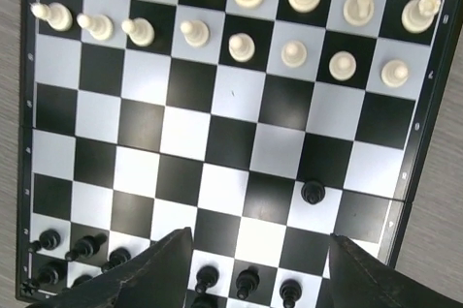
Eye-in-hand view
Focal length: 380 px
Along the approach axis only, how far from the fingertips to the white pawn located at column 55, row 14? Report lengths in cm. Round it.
Roughly 16 cm ahead of the tips.
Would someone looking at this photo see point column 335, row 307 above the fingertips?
No.
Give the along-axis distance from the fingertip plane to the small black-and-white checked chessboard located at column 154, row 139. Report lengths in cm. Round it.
About 11 cm along the axis.
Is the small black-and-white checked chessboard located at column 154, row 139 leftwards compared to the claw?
yes
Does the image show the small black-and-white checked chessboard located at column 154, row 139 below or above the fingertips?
The small black-and-white checked chessboard located at column 154, row 139 appears above the fingertips in the image.
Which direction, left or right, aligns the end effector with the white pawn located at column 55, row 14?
Easy: left.
